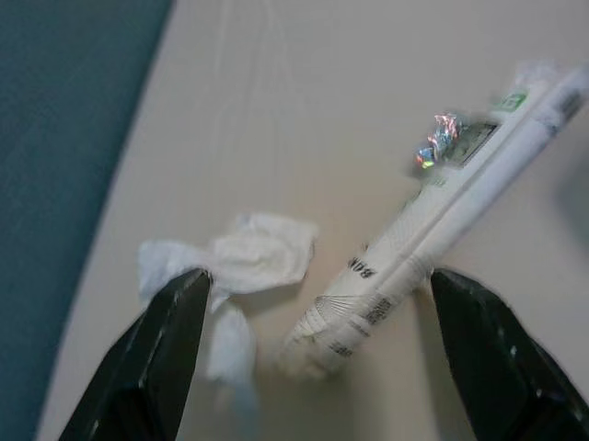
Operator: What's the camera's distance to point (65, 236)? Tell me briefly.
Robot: In this image, the depth of point (65, 236) is roughly 231 millimeters.
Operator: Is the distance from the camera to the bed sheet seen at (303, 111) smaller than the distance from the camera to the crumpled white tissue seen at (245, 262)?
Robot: No
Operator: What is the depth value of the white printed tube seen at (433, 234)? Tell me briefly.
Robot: Along the camera's viewing axis, the white printed tube seen at (433, 234) is 113 millimeters out.
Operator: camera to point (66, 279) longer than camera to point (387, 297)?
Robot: Yes
